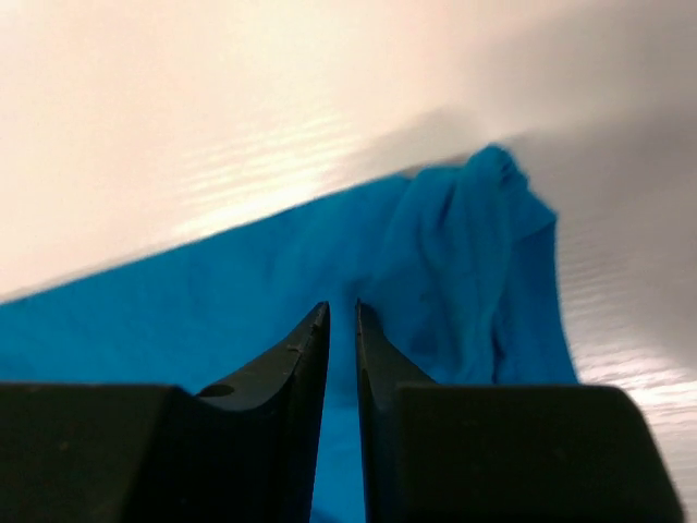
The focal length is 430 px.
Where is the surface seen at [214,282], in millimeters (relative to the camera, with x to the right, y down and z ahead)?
(-61, 10, 181)

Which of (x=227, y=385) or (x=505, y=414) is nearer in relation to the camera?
(x=505, y=414)

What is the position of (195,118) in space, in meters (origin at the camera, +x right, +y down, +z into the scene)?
(-0.066, -0.057, 0.172)

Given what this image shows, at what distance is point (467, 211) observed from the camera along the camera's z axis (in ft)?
0.498

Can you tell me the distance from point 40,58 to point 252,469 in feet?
0.681

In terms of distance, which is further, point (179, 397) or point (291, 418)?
point (291, 418)

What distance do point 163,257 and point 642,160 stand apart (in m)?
0.188

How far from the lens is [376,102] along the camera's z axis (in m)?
0.157

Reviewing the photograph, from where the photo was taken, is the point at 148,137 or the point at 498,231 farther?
the point at 148,137

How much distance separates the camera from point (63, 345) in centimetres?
20.0

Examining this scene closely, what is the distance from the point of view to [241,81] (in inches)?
6.52

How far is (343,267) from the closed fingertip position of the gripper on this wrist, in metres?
0.025

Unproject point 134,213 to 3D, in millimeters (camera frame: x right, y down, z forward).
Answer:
(-98, -20, 185)

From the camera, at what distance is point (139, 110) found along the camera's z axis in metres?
0.176

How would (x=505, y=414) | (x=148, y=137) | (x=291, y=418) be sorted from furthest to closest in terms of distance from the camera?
(x=148, y=137) → (x=291, y=418) → (x=505, y=414)

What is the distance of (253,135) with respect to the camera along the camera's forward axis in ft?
0.553

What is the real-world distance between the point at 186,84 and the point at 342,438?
15.9cm

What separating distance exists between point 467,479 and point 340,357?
5.80 inches

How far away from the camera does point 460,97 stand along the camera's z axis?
0.152 metres

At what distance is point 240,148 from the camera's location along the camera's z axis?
0.560ft

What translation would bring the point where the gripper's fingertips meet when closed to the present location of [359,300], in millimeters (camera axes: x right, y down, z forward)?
(6, -3, 19)

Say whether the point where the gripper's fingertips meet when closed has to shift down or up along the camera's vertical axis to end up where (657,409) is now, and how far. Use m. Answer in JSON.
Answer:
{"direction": "down", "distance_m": 0.037}

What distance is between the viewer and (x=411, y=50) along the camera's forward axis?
152 mm

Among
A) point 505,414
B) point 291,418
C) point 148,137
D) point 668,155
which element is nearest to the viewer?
point 505,414

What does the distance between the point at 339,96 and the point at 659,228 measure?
0.123 metres

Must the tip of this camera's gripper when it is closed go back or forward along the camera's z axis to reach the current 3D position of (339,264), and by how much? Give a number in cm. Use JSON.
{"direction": "forward", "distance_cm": 2.0}

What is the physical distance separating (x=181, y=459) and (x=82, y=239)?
19.2 cm
